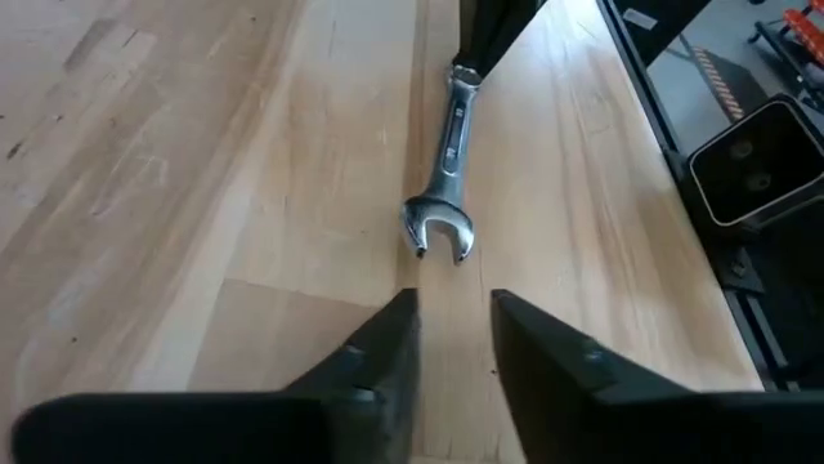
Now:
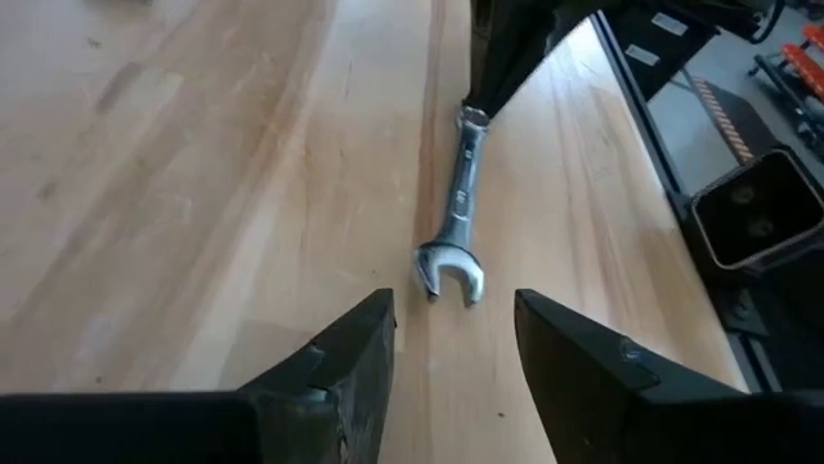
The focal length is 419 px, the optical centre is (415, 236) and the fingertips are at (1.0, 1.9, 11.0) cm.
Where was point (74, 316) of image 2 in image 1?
[47, 277]
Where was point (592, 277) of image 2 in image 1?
[587, 235]
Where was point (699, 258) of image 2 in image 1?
[697, 217]
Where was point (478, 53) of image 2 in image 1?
[467, 11]
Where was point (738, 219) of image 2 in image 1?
[736, 174]
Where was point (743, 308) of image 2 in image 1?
[740, 266]
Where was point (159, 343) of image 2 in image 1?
[137, 303]
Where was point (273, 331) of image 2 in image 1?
[258, 291]
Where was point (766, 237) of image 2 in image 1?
[764, 192]
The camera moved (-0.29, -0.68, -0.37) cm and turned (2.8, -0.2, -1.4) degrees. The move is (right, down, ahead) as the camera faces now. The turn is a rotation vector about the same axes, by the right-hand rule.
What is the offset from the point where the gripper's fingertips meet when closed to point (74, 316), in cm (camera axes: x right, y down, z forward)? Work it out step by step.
In image 1: (47, 277)
Lens distortion: small
Without the rotation = (47, 277) rotated by (-2.8, 0.2, 1.4) degrees = (46, 289)
Shift in x = 46 - 74 = -28 px
Pixels from centre = 46 - 415 = -369 px
Depth = (focal length * move right - pixels from centre * move ahead) / shift = (419 * (-0.29) - (-369) * (-0.37)) / (-28) = (-121.51 - 136.53) / (-28) = -258.04 / (-28) = 9.2 cm
Right of the camera = (x - centre x) * depth / focal length = (74 - 415) * 9.2 / 419 = -7.5 cm
Down from the camera = (y - centre y) * depth / focal length = (316 - 236) * 9.2 / 419 = 1.8 cm
Offset = (right, down, depth) - fingertips = (-7.5, 1.8, 9.2) - (1.0, 1.9, 11.0) = (-8.5, -0.1, -1.8) cm
Between the fingers? no
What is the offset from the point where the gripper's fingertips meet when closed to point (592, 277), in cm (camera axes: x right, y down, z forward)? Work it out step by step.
In image 1: (587, 235)
Lens distortion: small
Without the rotation = (587, 235) rotated by (-2.8, 0.2, 1.4) degrees = (589, 260)
Shift in y = 260 - 277 = -17 px
Pixels from centre = 260 - 236 = 24 px
Depth = (focal length * move down - pixels from centre * move ahead) / shift = (419 * (-0.68) - 24 * (-0.37)) / (-17) = (-284.92 - (-8.88)) / (-17) = -276.04 / (-17) = 16.2 cm
Right of the camera = (x - centre x) * depth / focal length = (592 - 415) * 16.2 / 419 = 6.8 cm
Down from the camera = (y - centre y) * depth / focal length = (277 - 236) * 16.2 / 419 = 1.6 cm
Offset = (right, down, depth) - fingertips = (6.8, 1.6, 16.2) - (1.0, 1.9, 11.0) = (5.8, -0.3, 5.2) cm
Between the fingers? no
